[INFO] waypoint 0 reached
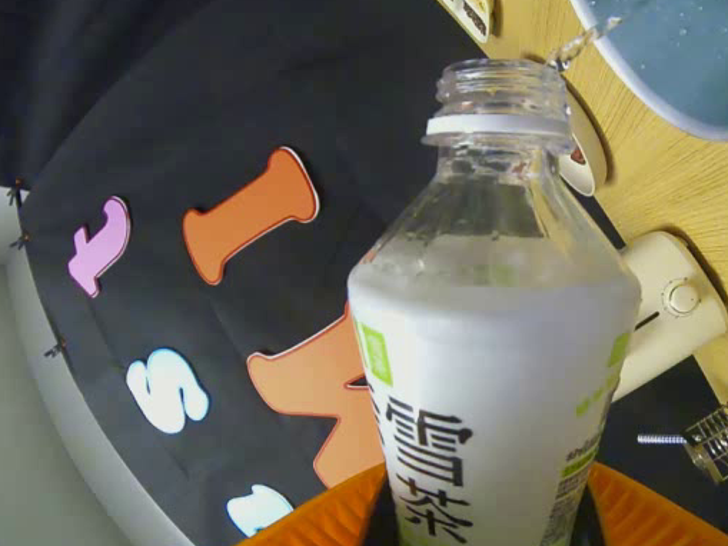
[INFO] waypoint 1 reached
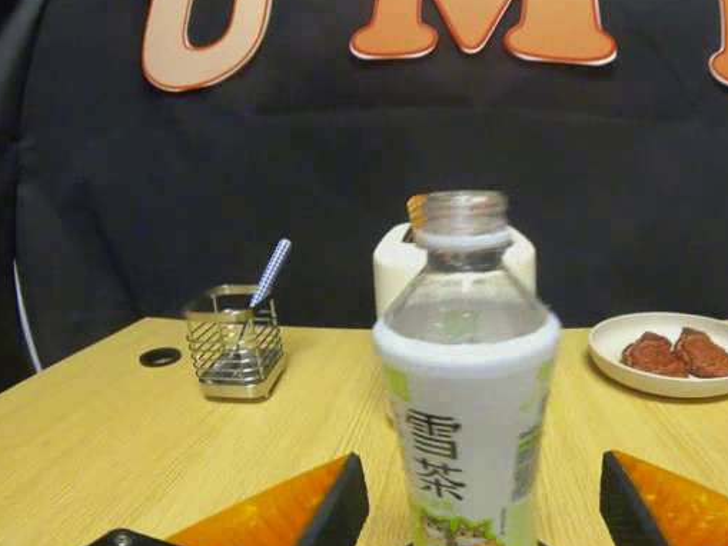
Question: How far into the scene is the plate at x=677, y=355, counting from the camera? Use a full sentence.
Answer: The z-distance from the camera to the plate at x=677, y=355 is 38.9 cm.

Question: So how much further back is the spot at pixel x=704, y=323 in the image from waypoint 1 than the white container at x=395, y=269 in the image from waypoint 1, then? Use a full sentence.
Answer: The spot at pixel x=704, y=323 in the image from waypoint 1 sits deeper in the scene than the white container at x=395, y=269 in the image from waypoint 1, by 12.5 cm.

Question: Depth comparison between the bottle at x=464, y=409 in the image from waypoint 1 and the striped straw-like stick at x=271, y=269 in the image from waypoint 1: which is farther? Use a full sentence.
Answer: Of the bottle at x=464, y=409 in the image from waypoint 1 and the striped straw-like stick at x=271, y=269 in the image from waypoint 1, the more distant from the viewpoint is the striped straw-like stick.

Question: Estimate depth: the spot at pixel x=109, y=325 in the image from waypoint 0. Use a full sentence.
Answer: From the lens, the spot at pixel x=109, y=325 in the image from waypoint 0 is about 102.4 cm away.

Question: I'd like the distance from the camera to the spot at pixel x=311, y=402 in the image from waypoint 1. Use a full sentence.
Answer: Looking through the camera, the spot at pixel x=311, y=402 in the image from waypoint 1 is about 39.8 cm away.

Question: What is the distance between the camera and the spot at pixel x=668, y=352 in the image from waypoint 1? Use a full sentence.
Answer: Along the camera's viewing axis, the spot at pixel x=668, y=352 in the image from waypoint 1 is 39.7 cm out.

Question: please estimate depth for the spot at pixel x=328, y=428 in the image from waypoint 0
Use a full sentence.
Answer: The spot at pixel x=328, y=428 in the image from waypoint 0 sits 78.5 cm from the camera.

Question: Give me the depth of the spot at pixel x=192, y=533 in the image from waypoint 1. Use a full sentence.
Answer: Looking through the camera, the spot at pixel x=192, y=533 in the image from waypoint 1 is about 9.9 cm away.

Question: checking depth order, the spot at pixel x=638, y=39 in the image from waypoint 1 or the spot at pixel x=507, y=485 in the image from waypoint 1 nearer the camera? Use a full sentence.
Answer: Measured from the camera, the closer of the spot at pixel x=638, y=39 in the image from waypoint 1 and the spot at pixel x=507, y=485 in the image from waypoint 1 is the spot at pixel x=507, y=485 in the image from waypoint 1.

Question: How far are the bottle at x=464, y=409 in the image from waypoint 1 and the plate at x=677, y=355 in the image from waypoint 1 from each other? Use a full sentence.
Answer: The distance of the bottle at x=464, y=409 in the image from waypoint 1 from the plate at x=677, y=355 in the image from waypoint 1 is about 40.2 cm.

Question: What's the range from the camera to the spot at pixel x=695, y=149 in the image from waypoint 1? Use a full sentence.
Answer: The depth of the spot at pixel x=695, y=149 in the image from waypoint 1 is 48.5 cm.

